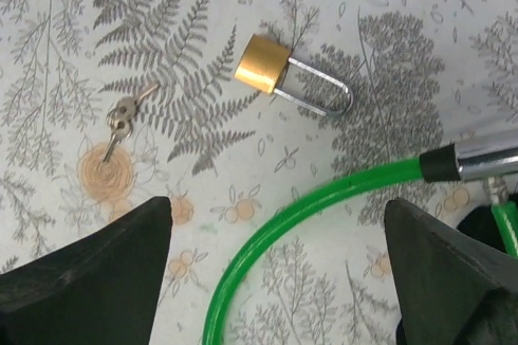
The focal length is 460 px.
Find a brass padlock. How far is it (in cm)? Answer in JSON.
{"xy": [267, 58], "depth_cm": 27.8}
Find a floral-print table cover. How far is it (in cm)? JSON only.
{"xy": [504, 11], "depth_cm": 26.8}
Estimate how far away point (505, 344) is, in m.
0.071
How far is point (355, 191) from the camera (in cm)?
26.1
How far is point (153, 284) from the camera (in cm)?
13.1
